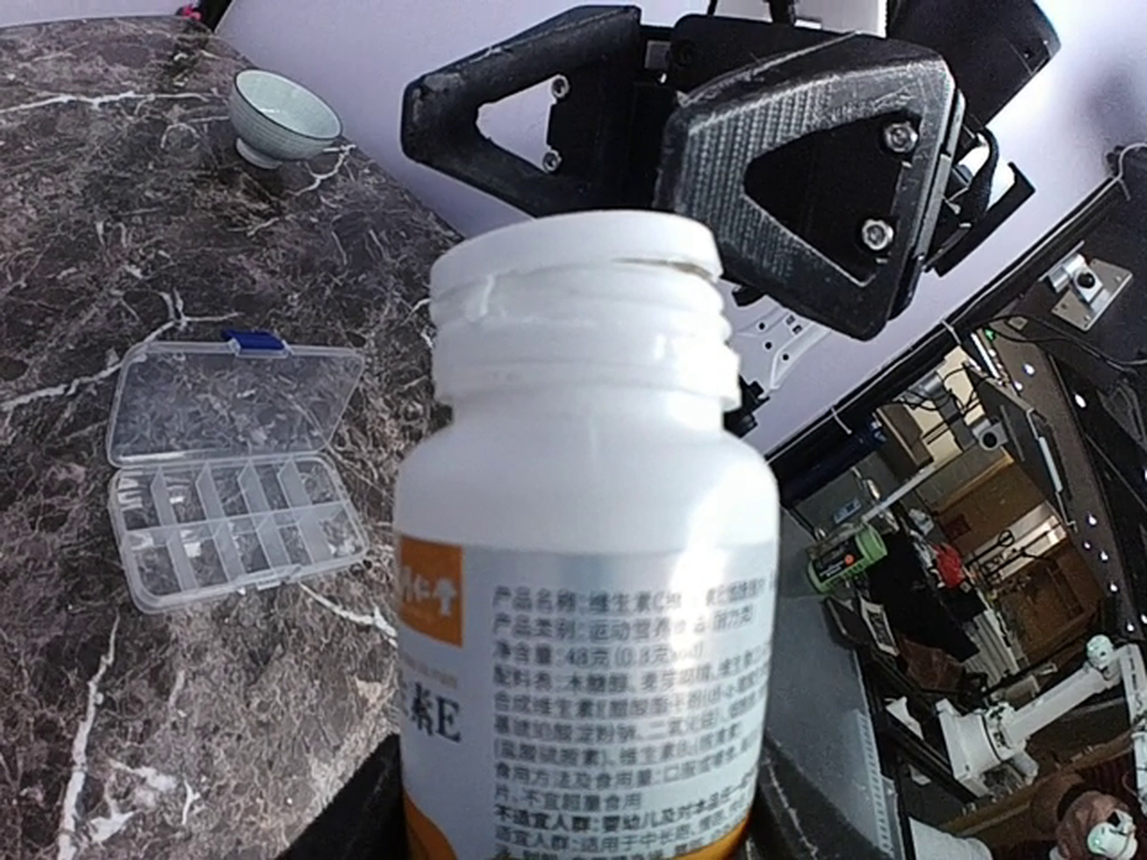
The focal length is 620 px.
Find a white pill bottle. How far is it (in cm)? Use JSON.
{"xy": [586, 527], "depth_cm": 5.7}
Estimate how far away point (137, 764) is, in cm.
17.4
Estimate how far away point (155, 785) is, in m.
0.174
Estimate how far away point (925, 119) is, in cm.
9.7
